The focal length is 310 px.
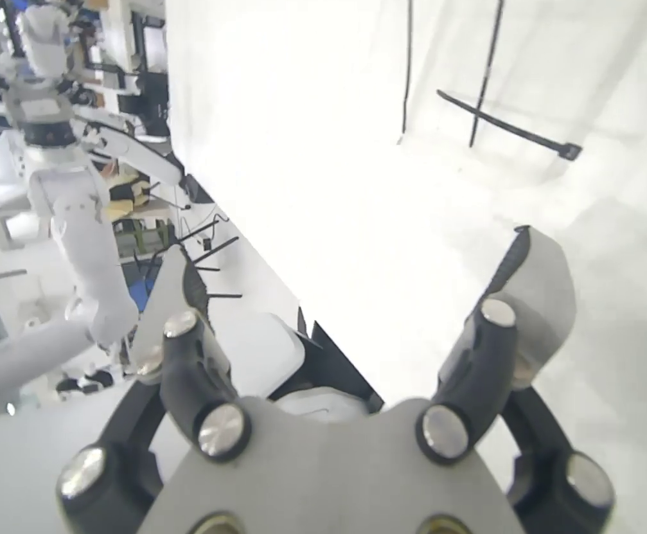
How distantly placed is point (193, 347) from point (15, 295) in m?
6.449

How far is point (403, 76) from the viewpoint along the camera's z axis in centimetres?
16.8

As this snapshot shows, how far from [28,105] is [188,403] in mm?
587

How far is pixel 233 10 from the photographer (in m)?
0.322

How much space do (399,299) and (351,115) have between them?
14.3 cm

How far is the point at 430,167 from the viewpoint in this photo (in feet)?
0.553

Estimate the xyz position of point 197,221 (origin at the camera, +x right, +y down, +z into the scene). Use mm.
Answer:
(-1359, -529, 3287)

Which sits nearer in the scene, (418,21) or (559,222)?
(559,222)

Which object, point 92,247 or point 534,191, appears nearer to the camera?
point 534,191

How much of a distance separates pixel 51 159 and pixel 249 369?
460 millimetres

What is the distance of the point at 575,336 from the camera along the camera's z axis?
0.427 feet

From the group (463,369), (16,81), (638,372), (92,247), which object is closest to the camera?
(463,369)

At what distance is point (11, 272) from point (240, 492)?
6328 millimetres

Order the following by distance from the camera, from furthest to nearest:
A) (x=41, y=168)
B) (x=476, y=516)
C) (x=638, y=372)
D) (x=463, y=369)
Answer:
(x=41, y=168) > (x=638, y=372) > (x=463, y=369) > (x=476, y=516)

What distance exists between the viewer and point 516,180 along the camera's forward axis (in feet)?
0.436

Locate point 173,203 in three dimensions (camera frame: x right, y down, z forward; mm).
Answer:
(-1719, -769, 3462)

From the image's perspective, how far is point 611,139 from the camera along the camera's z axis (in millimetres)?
103

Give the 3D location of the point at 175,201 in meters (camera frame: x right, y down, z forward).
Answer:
(-1.711, -0.795, 3.473)

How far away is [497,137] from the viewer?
13.5 cm

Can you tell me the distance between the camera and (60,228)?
1.700 feet

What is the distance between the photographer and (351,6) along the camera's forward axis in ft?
0.613

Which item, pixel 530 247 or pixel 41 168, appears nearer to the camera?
pixel 530 247
